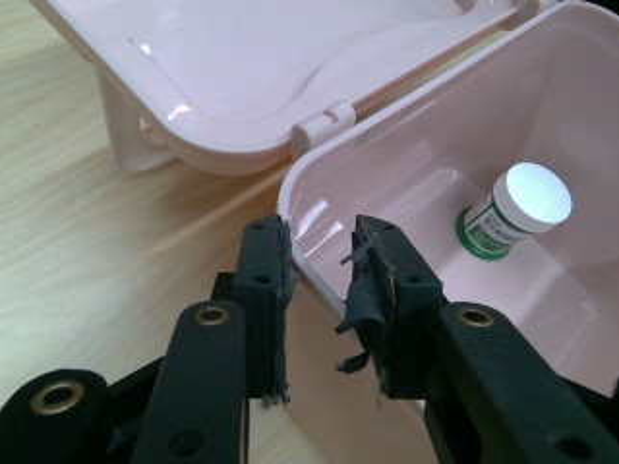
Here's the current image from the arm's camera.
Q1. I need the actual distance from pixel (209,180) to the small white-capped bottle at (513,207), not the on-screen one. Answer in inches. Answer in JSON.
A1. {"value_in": 6.9}

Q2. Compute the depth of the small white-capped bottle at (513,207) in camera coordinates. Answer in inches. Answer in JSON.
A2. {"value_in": 9.4}

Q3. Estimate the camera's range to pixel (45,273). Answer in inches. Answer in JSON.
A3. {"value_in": 8.1}

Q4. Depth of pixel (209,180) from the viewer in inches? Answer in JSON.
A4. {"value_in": 10.1}

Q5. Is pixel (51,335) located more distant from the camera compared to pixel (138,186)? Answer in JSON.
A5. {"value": false}

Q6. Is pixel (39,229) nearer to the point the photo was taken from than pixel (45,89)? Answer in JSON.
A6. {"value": true}

